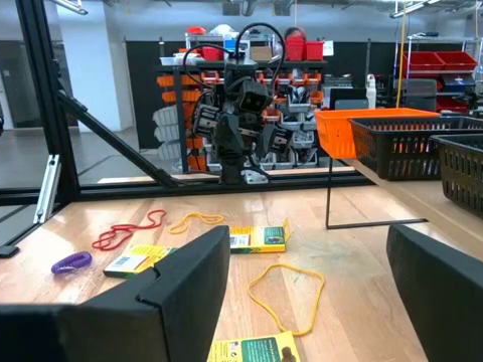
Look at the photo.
For the fingertips to be even with the orange tray at (333, 125), the arm must advance 33.8 centimeters.
With respect to the gripper tips, the lateral displacement of the orange tray at (333, 125) is 6.3 centimeters to the right.
